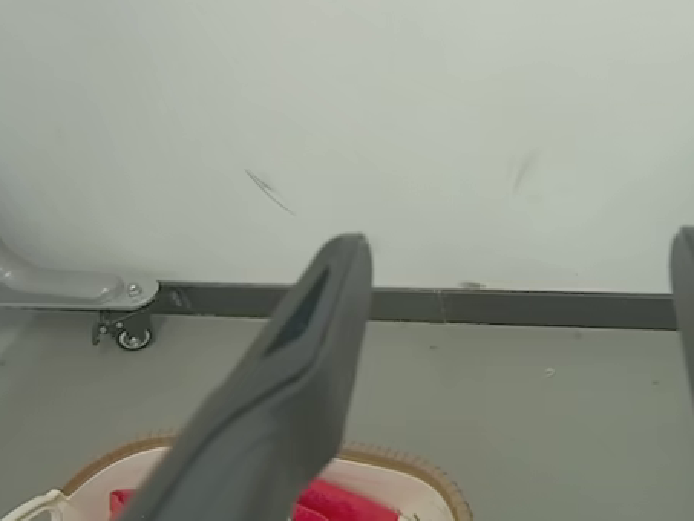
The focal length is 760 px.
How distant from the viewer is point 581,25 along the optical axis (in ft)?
1.776

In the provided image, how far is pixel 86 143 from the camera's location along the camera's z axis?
30.90 inches

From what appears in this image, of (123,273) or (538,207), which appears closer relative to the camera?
(538,207)

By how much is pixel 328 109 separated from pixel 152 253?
0.300m

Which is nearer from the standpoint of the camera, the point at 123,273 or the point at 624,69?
the point at 624,69

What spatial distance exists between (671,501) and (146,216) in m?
0.578

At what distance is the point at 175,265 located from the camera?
34.23 inches

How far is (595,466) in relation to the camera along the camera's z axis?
24.63 inches

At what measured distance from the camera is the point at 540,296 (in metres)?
0.738

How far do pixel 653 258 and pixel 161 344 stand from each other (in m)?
0.538

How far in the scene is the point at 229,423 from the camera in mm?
81

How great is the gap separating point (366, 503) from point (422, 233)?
11.82 inches

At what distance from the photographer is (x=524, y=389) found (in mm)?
709

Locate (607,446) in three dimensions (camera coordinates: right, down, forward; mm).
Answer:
(226, 162, 637)

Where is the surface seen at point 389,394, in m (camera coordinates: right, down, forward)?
(0.044, 0.130, 0.745)

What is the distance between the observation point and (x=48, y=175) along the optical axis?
830 mm

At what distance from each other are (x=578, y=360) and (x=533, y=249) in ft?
0.398

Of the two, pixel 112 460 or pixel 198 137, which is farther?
pixel 198 137

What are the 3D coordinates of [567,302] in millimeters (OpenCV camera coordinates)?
(221, 42, 733)

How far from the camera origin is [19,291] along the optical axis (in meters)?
0.865
